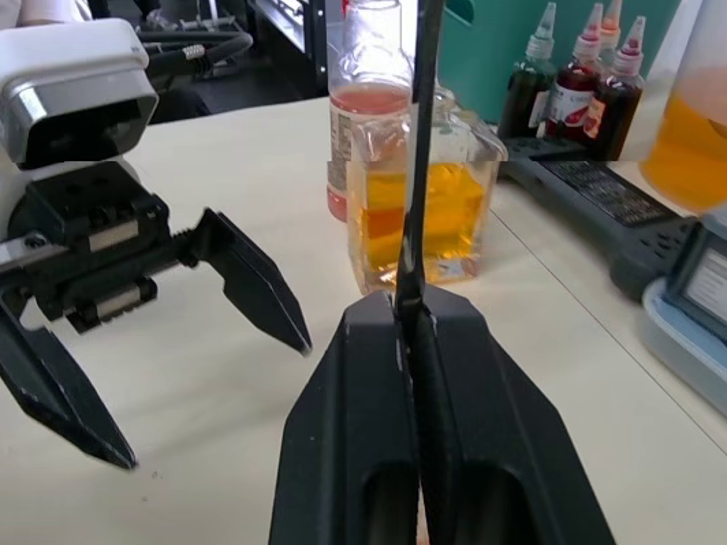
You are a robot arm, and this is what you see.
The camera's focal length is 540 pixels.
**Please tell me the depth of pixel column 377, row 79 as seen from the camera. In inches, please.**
14.9 in or so.

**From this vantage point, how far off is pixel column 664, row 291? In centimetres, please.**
Its depth is about 34.7 cm.

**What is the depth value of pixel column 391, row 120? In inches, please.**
Around 13.5 in.

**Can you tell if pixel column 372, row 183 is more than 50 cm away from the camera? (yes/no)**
No

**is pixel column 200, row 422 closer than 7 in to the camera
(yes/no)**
No

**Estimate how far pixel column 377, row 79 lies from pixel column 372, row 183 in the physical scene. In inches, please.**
It's about 3.4 in.

